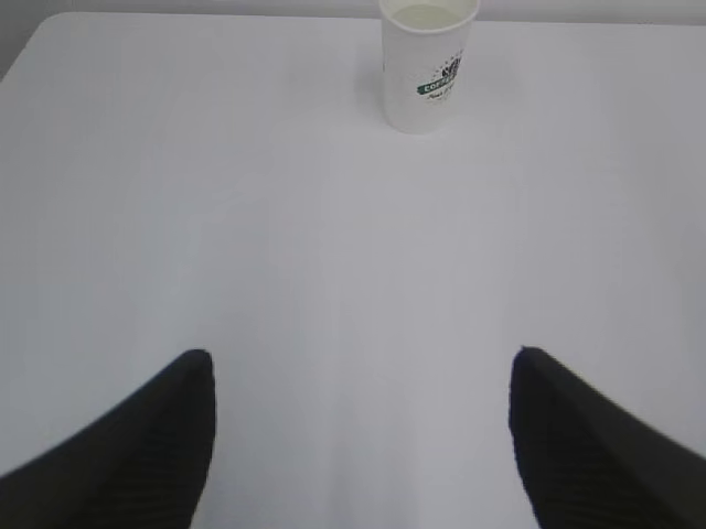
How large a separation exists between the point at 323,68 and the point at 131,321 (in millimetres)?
324

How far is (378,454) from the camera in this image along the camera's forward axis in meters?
0.330

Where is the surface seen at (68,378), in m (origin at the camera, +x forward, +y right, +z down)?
(0.361, -0.187, 0.087)

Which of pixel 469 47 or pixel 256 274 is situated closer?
pixel 256 274

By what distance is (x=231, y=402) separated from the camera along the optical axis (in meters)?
0.350

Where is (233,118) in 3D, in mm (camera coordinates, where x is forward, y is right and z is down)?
(518, -114, -122)

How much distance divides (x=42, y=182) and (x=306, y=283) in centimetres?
25.2

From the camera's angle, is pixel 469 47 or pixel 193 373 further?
pixel 469 47

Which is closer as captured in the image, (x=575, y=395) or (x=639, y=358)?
(x=575, y=395)

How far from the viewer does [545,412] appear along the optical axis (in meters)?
0.097

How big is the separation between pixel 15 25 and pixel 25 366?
0.497 m

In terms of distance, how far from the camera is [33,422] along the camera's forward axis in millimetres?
343

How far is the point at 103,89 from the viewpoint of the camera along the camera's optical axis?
21.41 inches

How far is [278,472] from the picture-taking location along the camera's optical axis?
1.064 ft

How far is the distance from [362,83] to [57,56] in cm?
32.3

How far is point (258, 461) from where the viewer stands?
32.8 cm

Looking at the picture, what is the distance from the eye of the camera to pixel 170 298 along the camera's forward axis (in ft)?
1.305

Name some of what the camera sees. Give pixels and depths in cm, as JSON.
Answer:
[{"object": "cup", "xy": [429, 63], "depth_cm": 43.7}]
